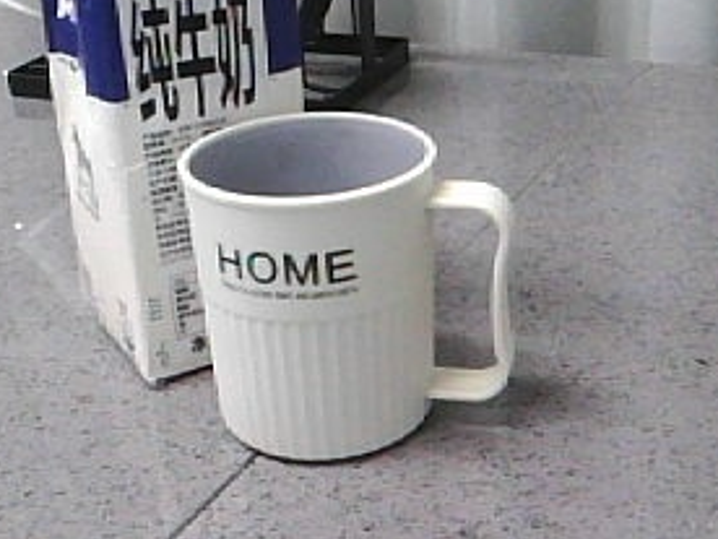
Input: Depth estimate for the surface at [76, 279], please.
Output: 56.7 cm
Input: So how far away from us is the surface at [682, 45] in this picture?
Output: 81.7 cm
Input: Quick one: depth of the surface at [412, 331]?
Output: 41.7 cm
